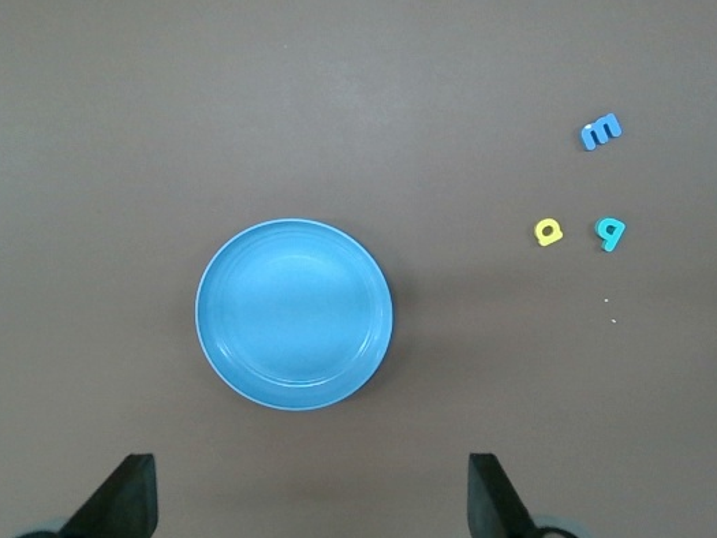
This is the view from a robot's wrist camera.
- the point at <231, 100> camera depth: 51.5 centimetres
- the point at <693, 123> depth: 51.9 centimetres
- distant one of the point at <236, 47>, the point at <474, 494>: The point at <236, 47>
- the point at <171, 422> depth (from camera): 57.1 centimetres
